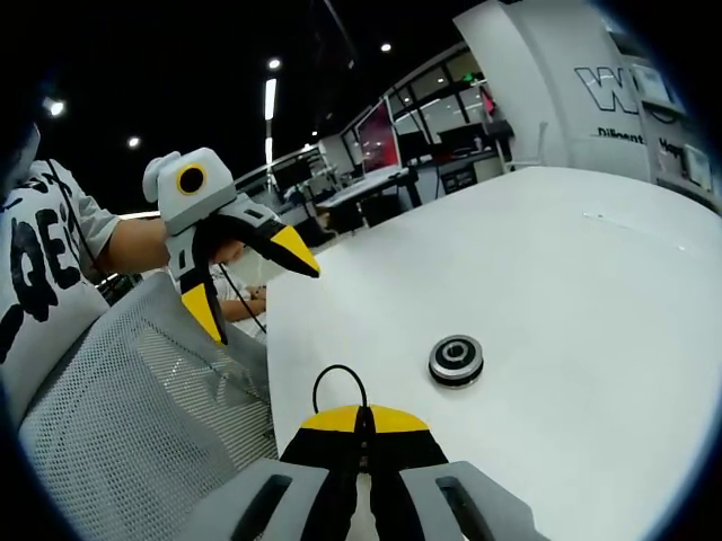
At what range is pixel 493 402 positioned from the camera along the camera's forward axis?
13.4cm

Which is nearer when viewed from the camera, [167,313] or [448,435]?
[448,435]

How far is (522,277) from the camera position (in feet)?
0.754

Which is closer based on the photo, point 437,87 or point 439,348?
point 439,348

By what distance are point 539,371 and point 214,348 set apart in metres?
0.328

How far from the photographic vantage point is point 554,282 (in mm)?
201

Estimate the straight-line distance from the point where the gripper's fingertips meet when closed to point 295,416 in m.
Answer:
0.104

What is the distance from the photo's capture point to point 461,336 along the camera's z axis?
0.578 ft

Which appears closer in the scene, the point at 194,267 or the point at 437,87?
the point at 194,267

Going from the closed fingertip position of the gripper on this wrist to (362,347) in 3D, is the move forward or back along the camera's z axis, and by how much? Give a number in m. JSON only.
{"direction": "forward", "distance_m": 0.112}

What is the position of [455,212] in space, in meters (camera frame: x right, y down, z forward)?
(0.213, -0.174, 0.508)

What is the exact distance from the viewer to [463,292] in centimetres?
25.3

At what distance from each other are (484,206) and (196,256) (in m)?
0.547

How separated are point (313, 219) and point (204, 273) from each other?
3477 millimetres

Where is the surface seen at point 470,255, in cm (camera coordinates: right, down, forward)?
(15.4, -4.6, 31.6)

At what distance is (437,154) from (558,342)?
2.476 meters

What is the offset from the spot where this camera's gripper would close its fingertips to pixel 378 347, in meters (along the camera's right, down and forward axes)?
(0.011, -0.002, 0.103)

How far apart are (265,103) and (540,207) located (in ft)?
10.319

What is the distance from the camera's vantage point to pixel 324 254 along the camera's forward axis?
1.862ft

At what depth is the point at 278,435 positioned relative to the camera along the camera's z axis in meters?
0.170

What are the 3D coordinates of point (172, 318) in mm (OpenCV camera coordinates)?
(-222, 36, 210)

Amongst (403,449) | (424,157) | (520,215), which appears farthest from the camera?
(424,157)

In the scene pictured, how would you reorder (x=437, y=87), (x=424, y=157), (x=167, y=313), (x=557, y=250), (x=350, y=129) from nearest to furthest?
1. (x=167, y=313)
2. (x=557, y=250)
3. (x=424, y=157)
4. (x=437, y=87)
5. (x=350, y=129)

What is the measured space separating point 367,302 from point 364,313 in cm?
2.4

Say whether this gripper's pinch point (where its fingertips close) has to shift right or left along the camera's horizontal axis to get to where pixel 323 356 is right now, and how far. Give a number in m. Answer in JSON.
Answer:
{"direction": "left", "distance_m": 0.047}

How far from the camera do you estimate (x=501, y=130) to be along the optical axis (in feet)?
5.086

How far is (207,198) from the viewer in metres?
0.171
